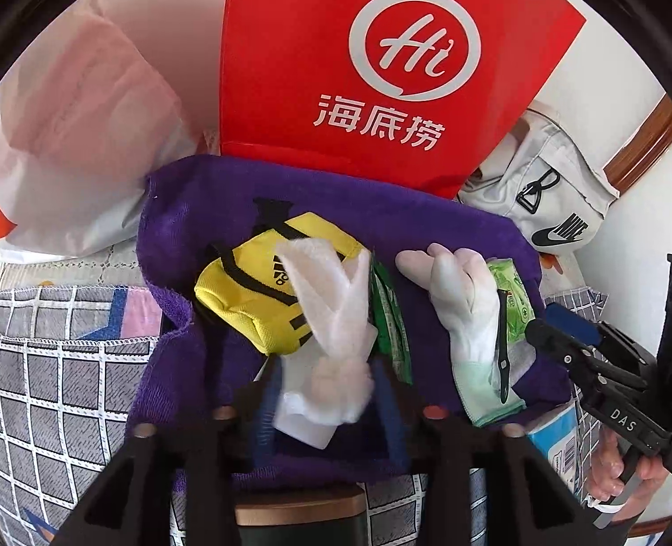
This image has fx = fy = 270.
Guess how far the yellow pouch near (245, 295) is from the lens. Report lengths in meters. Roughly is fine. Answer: The depth is 0.13 meters.
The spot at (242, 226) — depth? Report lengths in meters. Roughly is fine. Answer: Estimated at 0.18 meters.
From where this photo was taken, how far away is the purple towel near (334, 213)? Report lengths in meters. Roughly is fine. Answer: Maybe 0.22 meters.
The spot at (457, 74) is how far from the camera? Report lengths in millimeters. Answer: Roughly 131 millimeters.
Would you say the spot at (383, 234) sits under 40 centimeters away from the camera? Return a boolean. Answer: true
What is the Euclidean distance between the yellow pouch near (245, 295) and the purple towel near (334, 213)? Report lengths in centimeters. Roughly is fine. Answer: It's about 11 centimeters.
